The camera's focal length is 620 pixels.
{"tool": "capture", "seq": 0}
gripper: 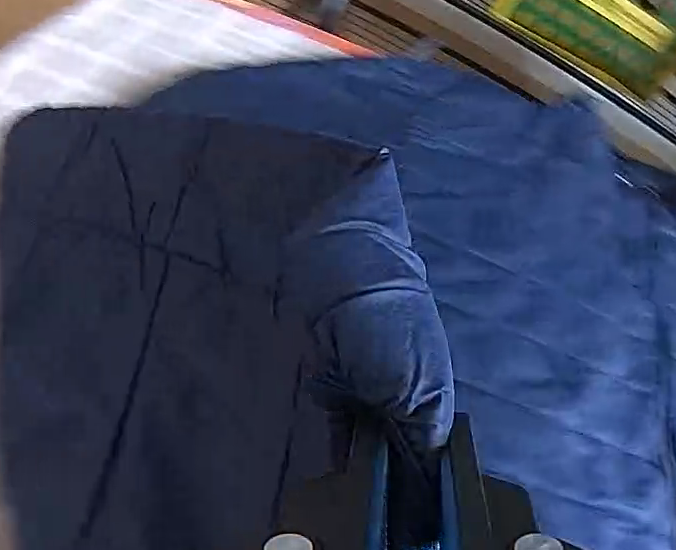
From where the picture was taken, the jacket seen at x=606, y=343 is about 358 mm away.
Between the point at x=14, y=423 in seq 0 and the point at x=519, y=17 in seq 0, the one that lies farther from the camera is the point at x=519, y=17 in seq 0.
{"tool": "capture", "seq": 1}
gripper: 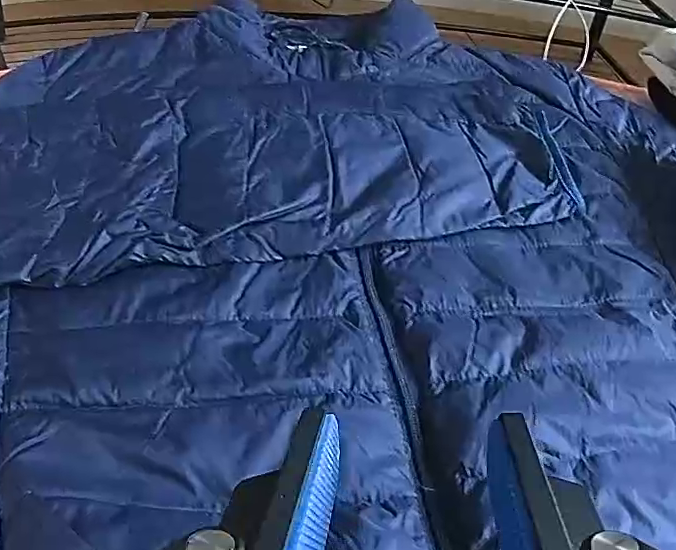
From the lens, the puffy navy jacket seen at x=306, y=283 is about 334 mm away.
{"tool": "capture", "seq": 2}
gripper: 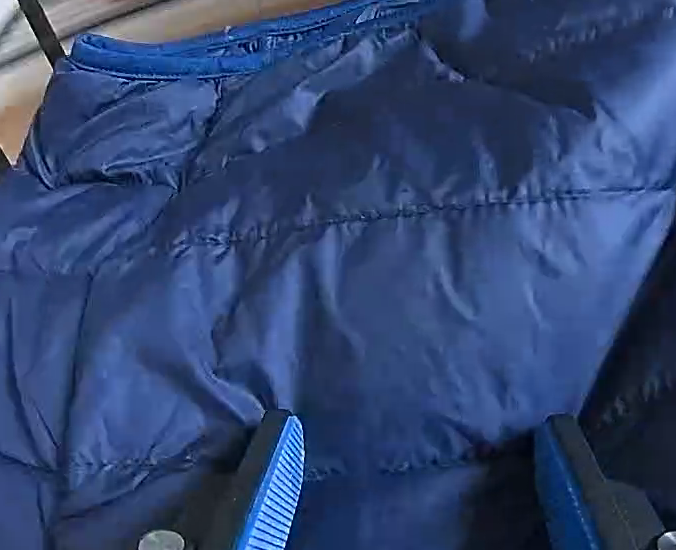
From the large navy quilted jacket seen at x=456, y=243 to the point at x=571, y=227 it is 23 mm.
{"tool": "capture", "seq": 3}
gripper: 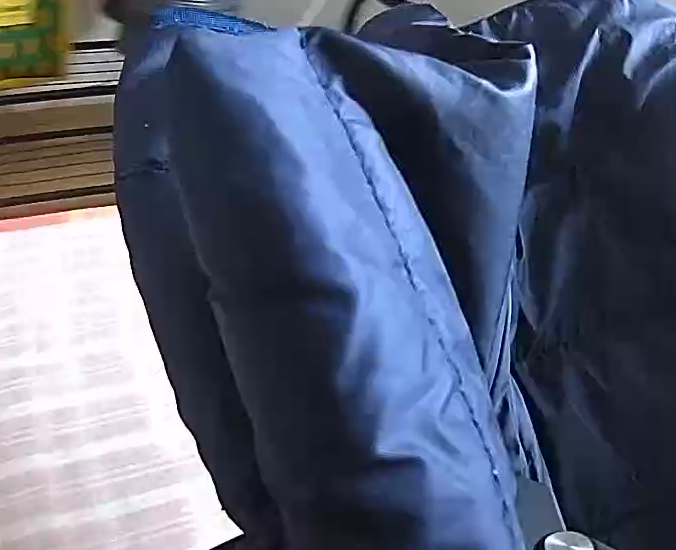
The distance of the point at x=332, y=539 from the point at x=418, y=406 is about 17 mm.
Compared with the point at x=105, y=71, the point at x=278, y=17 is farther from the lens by 434 mm.
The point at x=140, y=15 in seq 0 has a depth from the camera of 449 mm.
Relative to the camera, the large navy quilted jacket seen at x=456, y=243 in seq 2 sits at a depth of 120 mm.
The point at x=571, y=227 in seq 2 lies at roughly 115 mm from the camera.
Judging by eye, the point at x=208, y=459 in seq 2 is 120 mm from the camera.
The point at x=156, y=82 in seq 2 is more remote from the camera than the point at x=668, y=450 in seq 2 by 103 mm.
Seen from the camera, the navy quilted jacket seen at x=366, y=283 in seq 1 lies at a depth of 342 mm.
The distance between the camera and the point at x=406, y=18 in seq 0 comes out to 1187 mm.
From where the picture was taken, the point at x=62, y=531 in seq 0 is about 191 mm away.
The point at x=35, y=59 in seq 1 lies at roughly 461 mm from the camera.
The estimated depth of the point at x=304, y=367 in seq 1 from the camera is 292 mm.
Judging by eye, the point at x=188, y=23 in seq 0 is 460 mm from the camera.
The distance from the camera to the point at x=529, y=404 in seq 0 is 306 mm.
